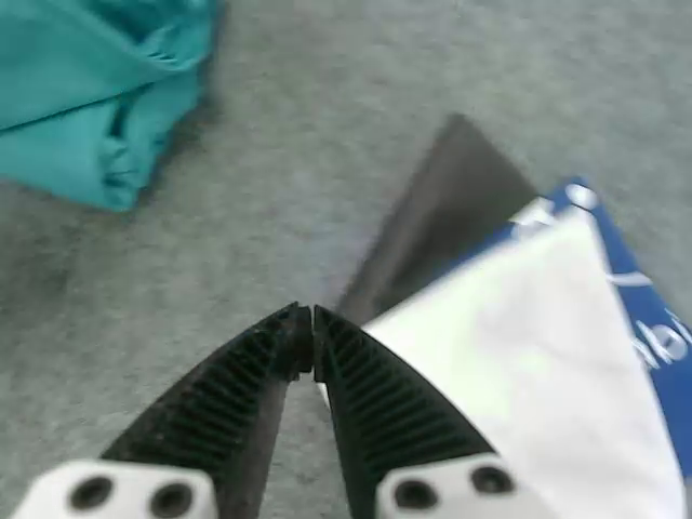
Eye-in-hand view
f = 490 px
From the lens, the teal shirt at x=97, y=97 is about 0.218 meters away.
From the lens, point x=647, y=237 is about 0.306 meters away.
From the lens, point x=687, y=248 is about 0.313 meters away.
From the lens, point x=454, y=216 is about 0.248 meters away.
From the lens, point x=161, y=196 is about 0.249 meters away.
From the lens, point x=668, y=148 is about 0.299 meters away.
